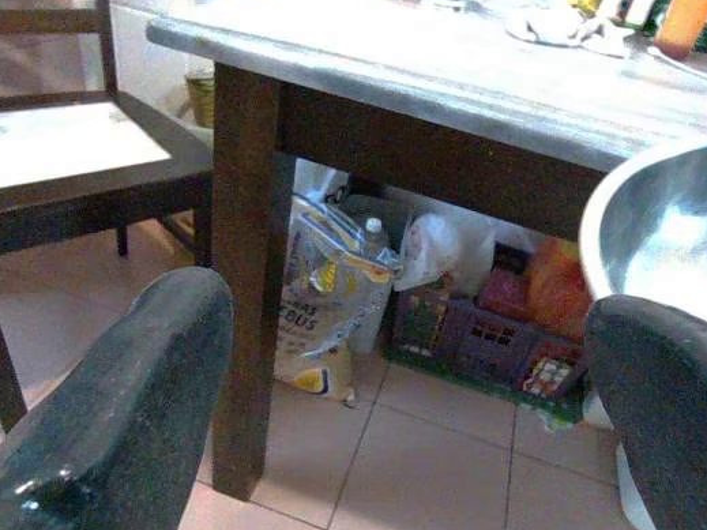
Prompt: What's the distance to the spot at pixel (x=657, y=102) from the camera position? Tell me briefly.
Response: The z-distance from the camera to the spot at pixel (x=657, y=102) is 49.8 centimeters.

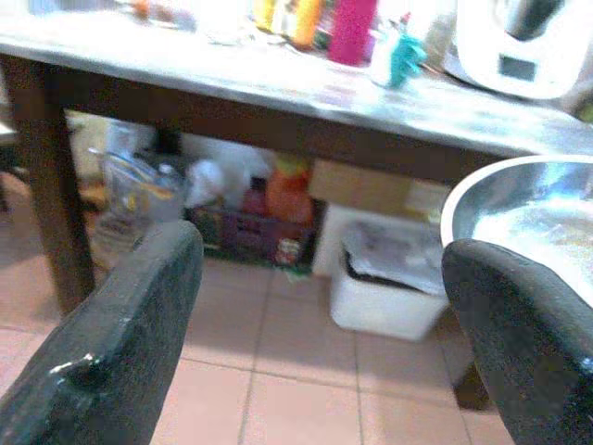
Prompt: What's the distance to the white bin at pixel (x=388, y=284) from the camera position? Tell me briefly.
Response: The z-distance from the camera to the white bin at pixel (x=388, y=284) is 99.0 centimeters.

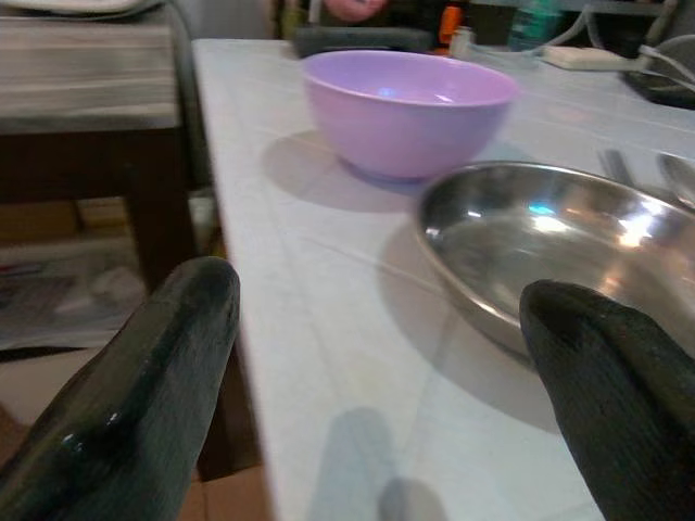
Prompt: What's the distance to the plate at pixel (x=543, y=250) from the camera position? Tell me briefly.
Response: The z-distance from the camera to the plate at pixel (x=543, y=250) is 24.2 centimeters.

